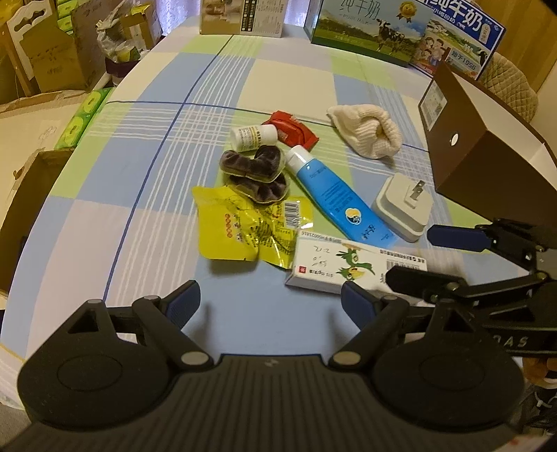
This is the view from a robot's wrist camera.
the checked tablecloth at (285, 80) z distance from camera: 38.1 cm
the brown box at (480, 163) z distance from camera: 23.7 cm
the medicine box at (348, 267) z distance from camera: 19.1 cm
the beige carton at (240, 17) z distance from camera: 42.8 cm
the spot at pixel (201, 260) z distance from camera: 21.0 cm
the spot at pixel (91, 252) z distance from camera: 19.4 cm
